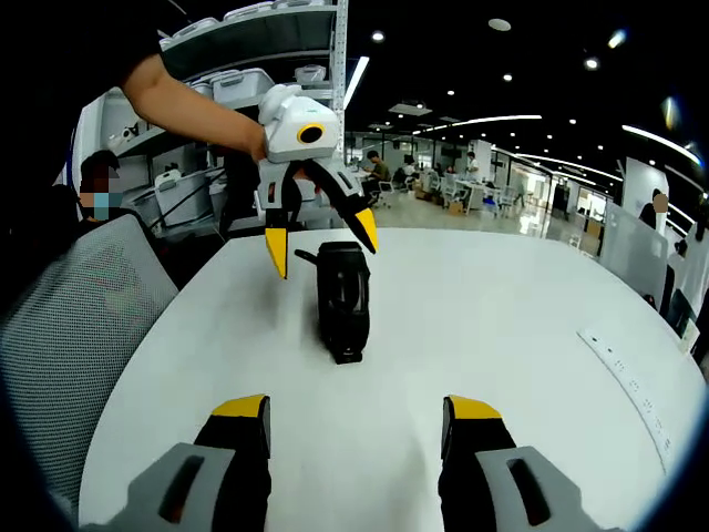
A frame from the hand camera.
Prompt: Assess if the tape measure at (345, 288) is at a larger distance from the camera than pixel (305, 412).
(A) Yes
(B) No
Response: A

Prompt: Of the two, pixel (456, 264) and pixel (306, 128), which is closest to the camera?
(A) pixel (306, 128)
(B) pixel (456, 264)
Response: A

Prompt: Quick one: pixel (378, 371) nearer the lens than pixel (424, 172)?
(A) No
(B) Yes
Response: B

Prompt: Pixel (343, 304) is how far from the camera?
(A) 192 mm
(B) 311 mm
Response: A

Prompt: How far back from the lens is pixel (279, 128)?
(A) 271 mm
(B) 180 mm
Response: B

